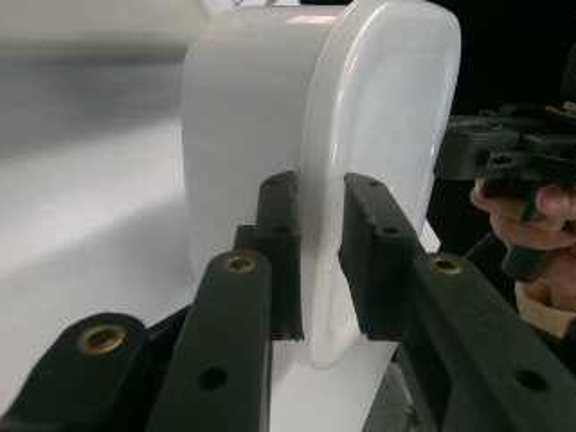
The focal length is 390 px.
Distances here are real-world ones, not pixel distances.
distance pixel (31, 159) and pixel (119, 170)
4.2 cm
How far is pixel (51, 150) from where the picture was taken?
18.8 cm
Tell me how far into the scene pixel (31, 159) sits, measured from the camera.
18.0 cm
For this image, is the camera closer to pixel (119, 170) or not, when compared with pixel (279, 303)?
nope
